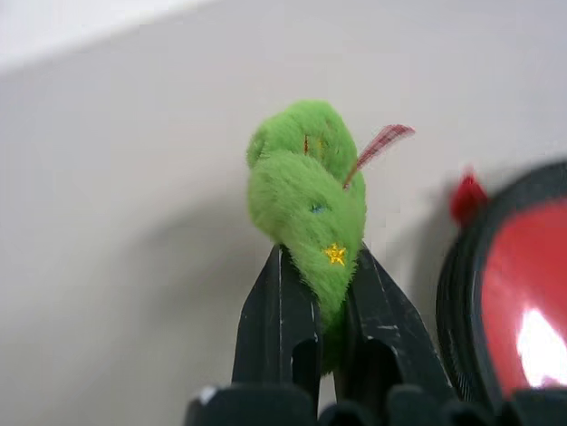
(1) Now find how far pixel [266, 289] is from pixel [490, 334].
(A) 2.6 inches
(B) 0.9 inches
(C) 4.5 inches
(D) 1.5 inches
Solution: (C) 4.5 inches
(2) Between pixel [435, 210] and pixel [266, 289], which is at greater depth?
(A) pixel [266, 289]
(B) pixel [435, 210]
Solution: (B) pixel [435, 210]
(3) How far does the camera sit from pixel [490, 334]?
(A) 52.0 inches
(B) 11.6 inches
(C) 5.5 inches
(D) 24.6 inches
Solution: (C) 5.5 inches
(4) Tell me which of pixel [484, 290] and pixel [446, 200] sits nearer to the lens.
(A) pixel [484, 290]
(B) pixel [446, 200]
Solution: (A) pixel [484, 290]
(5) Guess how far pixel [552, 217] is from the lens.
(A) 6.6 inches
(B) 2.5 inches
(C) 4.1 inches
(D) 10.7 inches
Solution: (A) 6.6 inches
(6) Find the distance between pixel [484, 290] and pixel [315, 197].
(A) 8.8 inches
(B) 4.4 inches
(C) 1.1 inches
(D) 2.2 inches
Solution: (B) 4.4 inches
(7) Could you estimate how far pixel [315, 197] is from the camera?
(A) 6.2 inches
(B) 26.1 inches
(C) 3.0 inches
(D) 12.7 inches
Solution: (C) 3.0 inches
